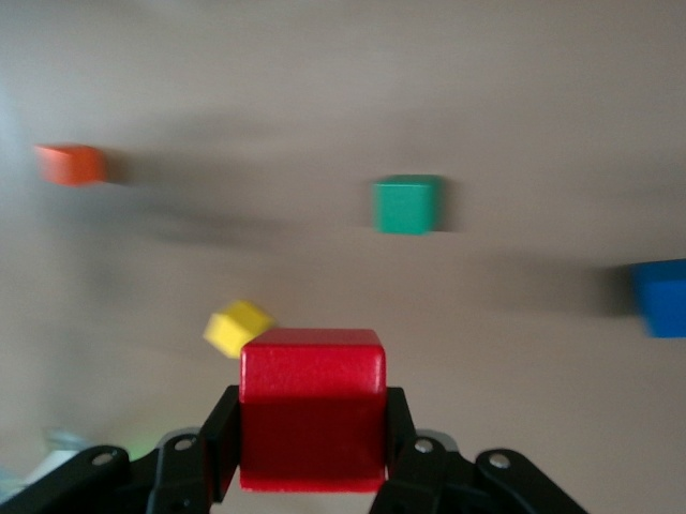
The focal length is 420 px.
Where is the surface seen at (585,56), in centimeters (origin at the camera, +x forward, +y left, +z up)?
(33.1, -19.4, 16.4)

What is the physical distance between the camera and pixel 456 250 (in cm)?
42.5

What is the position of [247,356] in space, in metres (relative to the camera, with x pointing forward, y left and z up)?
(0.142, 0.034, -0.033)

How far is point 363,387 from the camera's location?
0.453 feet

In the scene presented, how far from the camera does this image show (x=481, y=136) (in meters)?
0.382

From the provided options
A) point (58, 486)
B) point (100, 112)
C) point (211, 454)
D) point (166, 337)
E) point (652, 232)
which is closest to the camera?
point (58, 486)

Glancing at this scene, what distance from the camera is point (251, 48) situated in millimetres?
448

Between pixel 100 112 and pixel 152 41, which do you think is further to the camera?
pixel 100 112

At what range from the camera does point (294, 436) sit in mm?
138

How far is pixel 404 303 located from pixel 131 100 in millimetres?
440

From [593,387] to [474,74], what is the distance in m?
0.325

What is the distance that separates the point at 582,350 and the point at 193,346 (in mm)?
529

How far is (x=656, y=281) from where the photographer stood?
0.323 m

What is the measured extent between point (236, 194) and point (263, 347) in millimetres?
406

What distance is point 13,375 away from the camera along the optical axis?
0.938 m

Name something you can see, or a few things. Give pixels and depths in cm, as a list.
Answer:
- red block [312,402]: 13.8 cm
- blue cube [659,297]: 32.3 cm
- orange cube [71,163]: 56.5 cm

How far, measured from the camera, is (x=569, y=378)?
0.418 metres

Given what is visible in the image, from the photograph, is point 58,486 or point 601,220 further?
point 601,220
